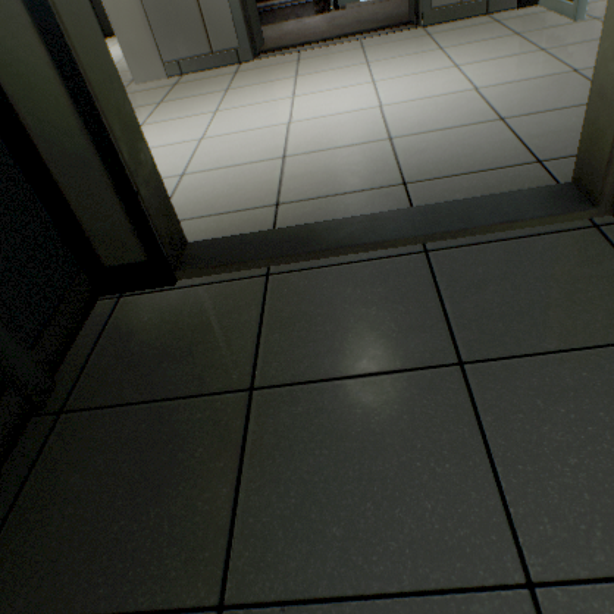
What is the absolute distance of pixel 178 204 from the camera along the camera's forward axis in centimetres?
212

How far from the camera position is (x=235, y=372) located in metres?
1.19

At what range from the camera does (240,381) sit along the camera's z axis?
3.81 feet

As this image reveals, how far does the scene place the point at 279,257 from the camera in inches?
61.1

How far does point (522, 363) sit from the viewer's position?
3.39ft

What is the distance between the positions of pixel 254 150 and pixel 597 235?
5.47 feet

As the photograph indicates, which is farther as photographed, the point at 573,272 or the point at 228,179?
the point at 228,179

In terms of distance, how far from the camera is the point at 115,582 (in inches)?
31.6

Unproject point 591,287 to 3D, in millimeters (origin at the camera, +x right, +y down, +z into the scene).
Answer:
(731, -45, 1194)

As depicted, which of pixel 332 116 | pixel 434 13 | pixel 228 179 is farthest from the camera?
pixel 434 13

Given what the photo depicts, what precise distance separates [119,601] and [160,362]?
0.63m

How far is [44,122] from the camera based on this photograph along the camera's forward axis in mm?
1311

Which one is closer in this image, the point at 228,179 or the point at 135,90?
the point at 228,179

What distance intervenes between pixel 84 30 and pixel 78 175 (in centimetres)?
35

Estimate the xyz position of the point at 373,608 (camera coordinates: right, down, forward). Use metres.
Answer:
(0.11, 0.48, 0.68)

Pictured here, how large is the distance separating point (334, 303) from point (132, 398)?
0.59 m

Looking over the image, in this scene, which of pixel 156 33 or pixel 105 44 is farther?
pixel 156 33

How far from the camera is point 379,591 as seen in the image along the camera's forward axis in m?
0.70

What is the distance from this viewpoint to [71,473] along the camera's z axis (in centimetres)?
103

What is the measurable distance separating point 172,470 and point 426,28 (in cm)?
412

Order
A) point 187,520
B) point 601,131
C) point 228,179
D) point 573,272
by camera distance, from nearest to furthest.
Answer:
point 187,520 → point 573,272 → point 601,131 → point 228,179

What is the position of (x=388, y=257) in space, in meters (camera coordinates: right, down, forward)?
(0.26, -0.14, 1.48)

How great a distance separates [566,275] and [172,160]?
6.71ft
